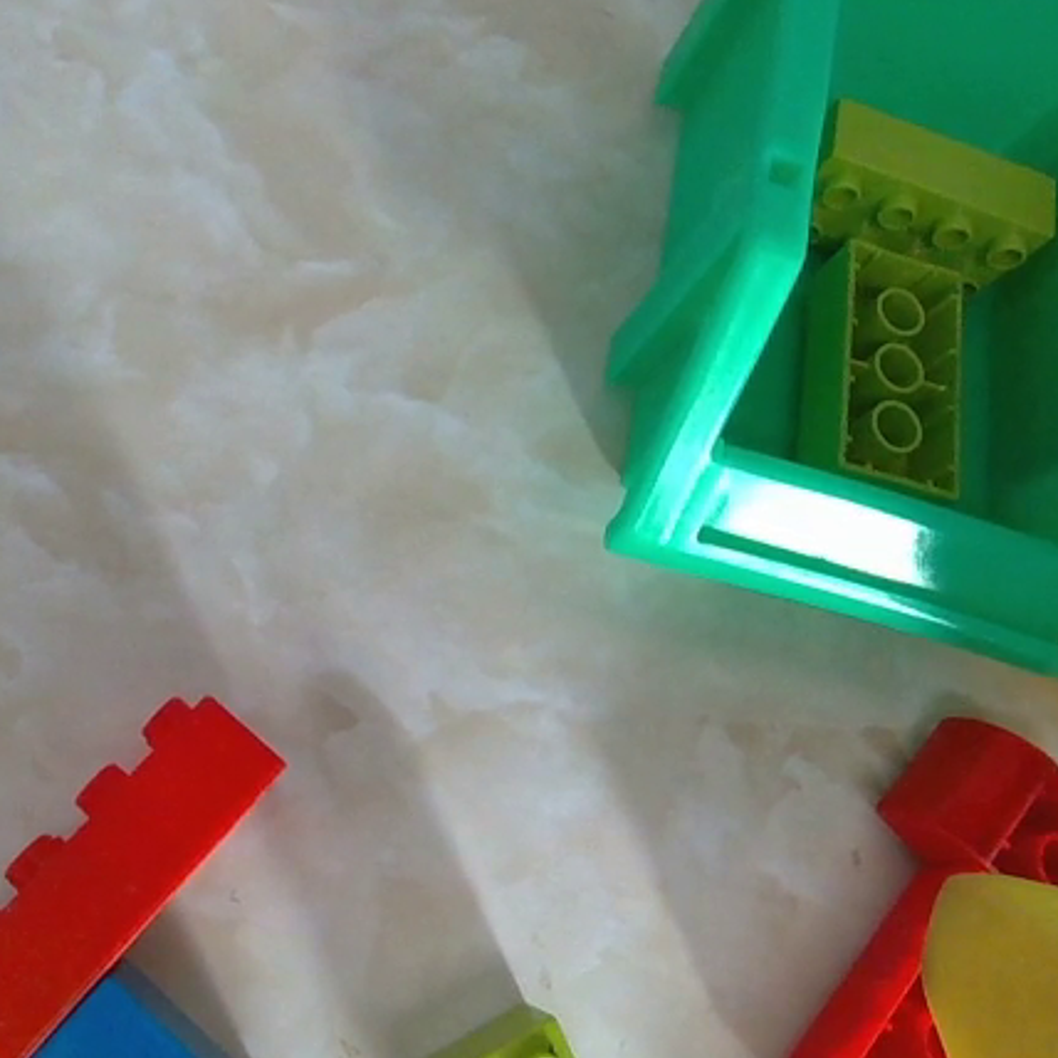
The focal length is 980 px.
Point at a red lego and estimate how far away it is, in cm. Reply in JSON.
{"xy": [87, 891], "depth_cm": 15.8}
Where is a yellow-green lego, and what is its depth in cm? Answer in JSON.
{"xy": [901, 186], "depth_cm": 24.1}
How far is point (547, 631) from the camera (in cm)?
22.2
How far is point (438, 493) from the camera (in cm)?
22.6
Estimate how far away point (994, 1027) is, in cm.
8.4
